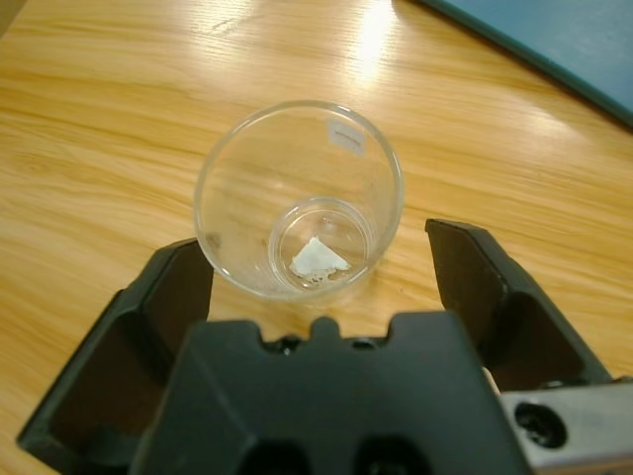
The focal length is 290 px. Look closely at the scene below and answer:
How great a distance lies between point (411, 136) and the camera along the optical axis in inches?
7.44

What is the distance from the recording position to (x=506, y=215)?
0.557 ft

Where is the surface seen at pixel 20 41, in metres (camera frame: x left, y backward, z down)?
(0.296, -0.266, -0.210)

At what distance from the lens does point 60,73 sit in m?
0.244

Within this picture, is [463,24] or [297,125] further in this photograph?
[463,24]

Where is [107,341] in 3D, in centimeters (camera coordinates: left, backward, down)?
(4.9, -6.7, 2.0)

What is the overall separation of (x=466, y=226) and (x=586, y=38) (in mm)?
206

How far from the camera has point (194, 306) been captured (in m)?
0.100

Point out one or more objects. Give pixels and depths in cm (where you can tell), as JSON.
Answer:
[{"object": "clear glass", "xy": [298, 201]}, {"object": "wooden counter", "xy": [118, 109], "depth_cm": 22.6}]

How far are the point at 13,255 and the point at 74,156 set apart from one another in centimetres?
8.5

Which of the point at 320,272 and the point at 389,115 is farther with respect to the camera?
the point at 389,115

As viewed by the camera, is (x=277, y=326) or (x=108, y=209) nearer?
(x=277, y=326)

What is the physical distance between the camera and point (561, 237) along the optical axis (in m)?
0.163

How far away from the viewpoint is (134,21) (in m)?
0.247

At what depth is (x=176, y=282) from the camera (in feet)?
0.295

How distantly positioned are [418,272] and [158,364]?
135 mm

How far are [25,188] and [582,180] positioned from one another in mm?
384

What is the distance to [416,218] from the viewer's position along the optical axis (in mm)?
176
